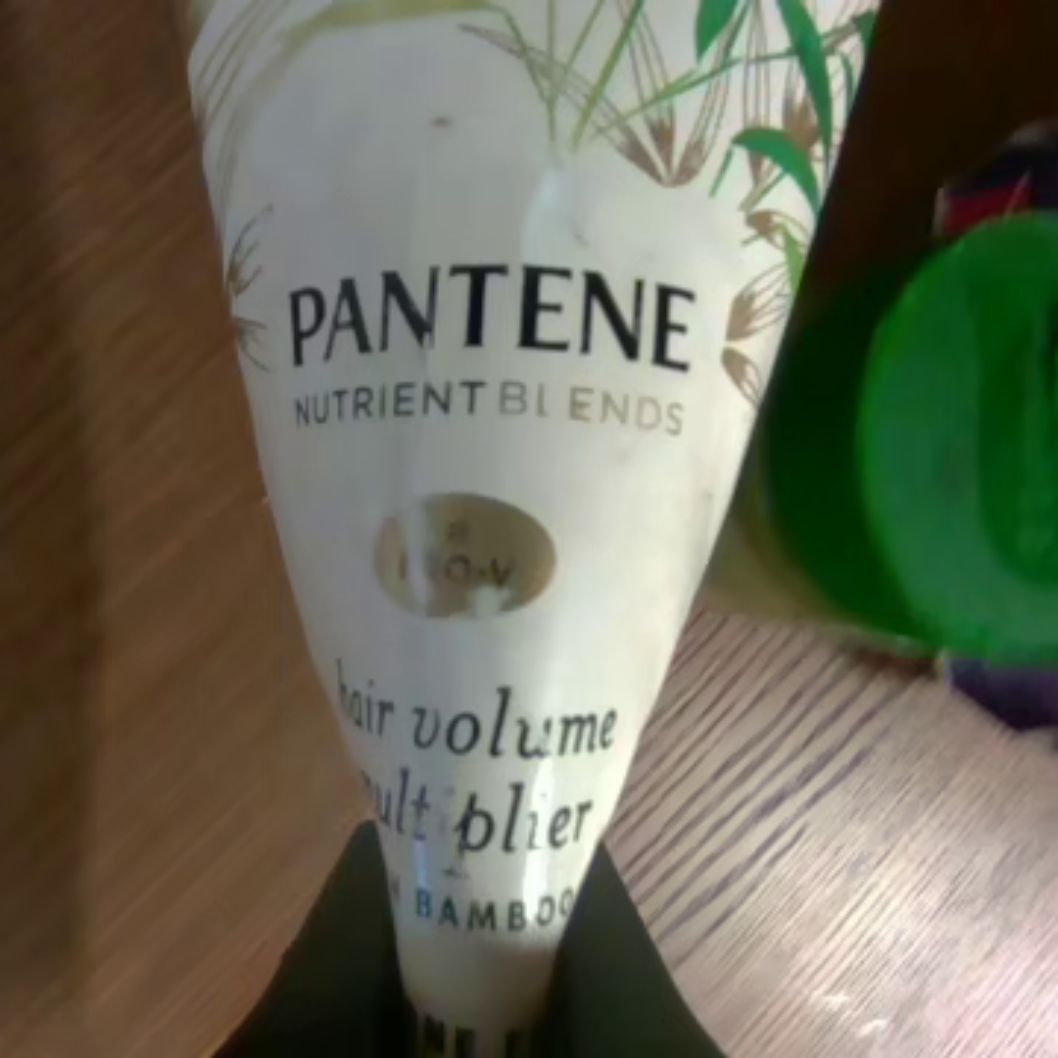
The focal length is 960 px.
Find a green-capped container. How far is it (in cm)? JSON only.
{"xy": [974, 504], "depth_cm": 13.7}
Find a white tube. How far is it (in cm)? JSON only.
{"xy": [515, 174], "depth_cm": 5.8}
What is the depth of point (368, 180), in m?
0.059
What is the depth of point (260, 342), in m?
0.066
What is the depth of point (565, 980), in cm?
6.0
